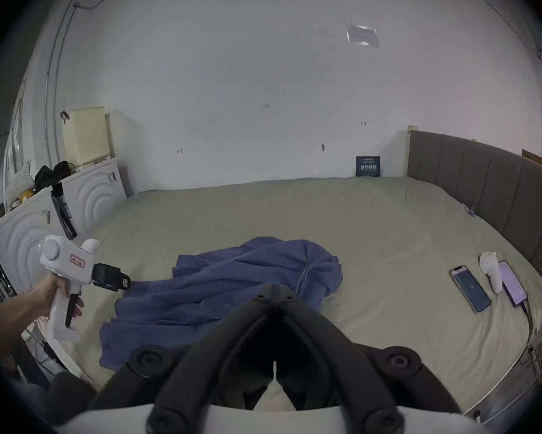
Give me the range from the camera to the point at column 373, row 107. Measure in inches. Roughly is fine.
It's about 34 inches away.
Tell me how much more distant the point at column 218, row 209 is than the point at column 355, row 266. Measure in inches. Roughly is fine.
15 inches, approximately.
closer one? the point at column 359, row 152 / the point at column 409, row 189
It looks like the point at column 409, row 189 is nearer.
